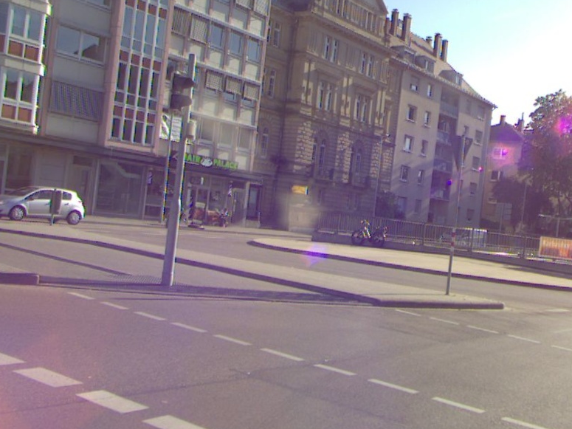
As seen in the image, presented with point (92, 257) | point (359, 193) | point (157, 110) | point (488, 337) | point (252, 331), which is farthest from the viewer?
point (359, 193)

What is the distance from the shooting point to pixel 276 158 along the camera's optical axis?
55.6m

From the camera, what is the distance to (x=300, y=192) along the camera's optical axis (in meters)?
54.3

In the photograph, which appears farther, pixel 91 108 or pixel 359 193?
pixel 359 193

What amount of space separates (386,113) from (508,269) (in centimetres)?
4021

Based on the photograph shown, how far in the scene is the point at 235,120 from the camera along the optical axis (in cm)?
4957

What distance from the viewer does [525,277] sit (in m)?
24.2

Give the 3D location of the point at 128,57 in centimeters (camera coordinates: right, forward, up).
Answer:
(-866, 4264, 850)

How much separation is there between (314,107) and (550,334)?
149 ft

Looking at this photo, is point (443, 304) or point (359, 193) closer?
point (443, 304)

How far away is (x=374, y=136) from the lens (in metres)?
62.1

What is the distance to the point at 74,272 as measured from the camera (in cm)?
1224

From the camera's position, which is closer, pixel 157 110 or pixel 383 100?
pixel 157 110

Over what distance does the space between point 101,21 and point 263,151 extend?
17.0m

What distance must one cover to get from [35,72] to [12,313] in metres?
32.8

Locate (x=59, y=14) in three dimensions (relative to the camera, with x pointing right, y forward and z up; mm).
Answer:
(-11592, 39969, 10007)

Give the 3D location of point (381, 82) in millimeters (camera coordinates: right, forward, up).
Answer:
(8333, 62432, 10985)

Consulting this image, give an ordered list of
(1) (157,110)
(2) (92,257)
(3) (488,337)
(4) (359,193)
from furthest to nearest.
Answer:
(4) (359,193) > (1) (157,110) > (2) (92,257) > (3) (488,337)

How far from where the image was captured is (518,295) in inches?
731

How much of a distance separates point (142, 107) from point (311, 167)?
1614 cm

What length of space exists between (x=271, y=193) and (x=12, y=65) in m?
22.3

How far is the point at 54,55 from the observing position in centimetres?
3998

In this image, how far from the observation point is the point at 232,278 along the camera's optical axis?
14.5 metres
